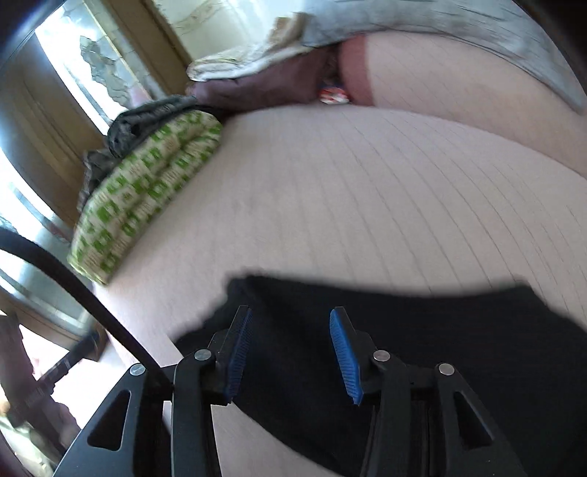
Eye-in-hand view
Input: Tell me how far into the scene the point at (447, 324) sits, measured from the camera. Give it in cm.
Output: 13.8 cm
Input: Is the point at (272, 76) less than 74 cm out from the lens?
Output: yes
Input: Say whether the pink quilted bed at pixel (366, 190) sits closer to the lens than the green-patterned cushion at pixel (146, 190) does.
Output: yes
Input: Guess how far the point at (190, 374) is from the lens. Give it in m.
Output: 0.064 m
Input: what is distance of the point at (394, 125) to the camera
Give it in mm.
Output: 318 mm
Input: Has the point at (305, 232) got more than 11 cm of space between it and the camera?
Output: yes
